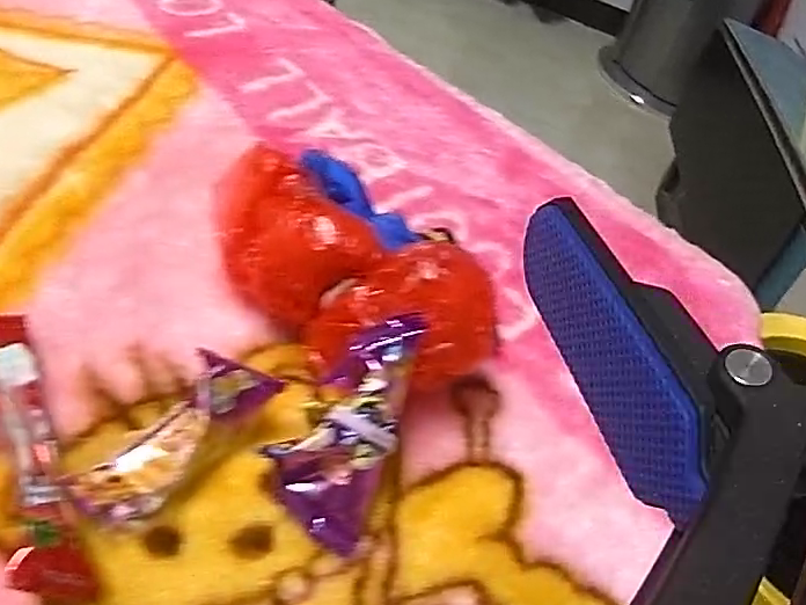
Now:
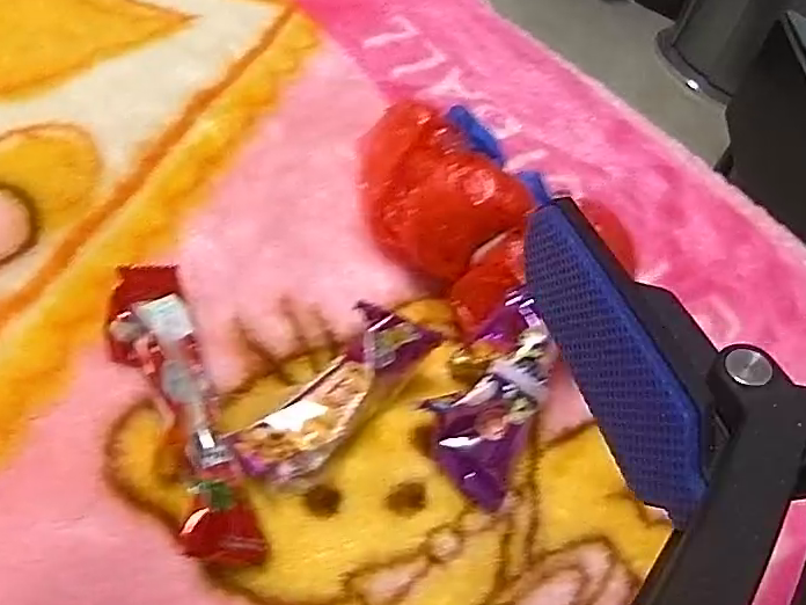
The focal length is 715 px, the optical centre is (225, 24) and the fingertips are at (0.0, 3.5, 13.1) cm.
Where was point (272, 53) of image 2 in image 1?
[146, 103]
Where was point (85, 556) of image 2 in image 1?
out of view
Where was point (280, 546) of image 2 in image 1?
[117, 584]
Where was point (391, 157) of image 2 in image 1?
[241, 204]
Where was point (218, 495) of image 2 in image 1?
[43, 534]
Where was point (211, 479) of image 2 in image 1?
[36, 518]
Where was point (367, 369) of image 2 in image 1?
[203, 415]
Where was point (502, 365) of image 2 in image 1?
[340, 411]
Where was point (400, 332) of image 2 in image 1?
[236, 378]
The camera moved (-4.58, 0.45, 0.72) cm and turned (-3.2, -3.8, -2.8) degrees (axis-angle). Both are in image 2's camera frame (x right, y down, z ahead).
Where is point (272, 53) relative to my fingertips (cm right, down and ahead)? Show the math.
Same point in image 1: (146, 103)
Lens distortion: small
Without the rotation = (146, 103) rotated by (3.2, 3.8, 2.8) degrees = (191, 60)
Shift in x = 191 - 272 = -81 px
Pixels from centre = 191 - 225 = -34 px
Depth = (focal length * move right - pixels from centre * move ahead) / shift = (715 * (-4.58) - (-34) * 0.72) / (-81) = (-3274.7 - (-24.48)) / (-81) = -3250.22 / (-81) = 40.1 cm
Right of the camera = (x - centre x) * depth / focal length = (272 - 225) * 40.1 / 715 = 2.6 cm
Down from the camera = (y - centre y) * depth / focal length = (53 - 24) * 40.1 / 715 = 1.6 cm
Offset = (right, down, depth) - fingertips = (2.6, 1.6, 40.1) - (0.0, 3.5, 13.1) = (2.6, -1.9, 27.0) cm
Between the fingers? no
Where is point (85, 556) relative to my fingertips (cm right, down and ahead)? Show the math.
Same point in image 1: out of view, so can't triangulate
Estimated depth ≈ 15.7 cm
Right of the camera ≈ -4.0 cm
Down from the camera ≈ 15.0 cm
Offset = (right, down, depth) - fingertips = (-4.0, 15.0, 15.7) - (0.0, 3.5, 13.1) = (-4.0, 11.5, 2.6) cm
Between the fingers? no
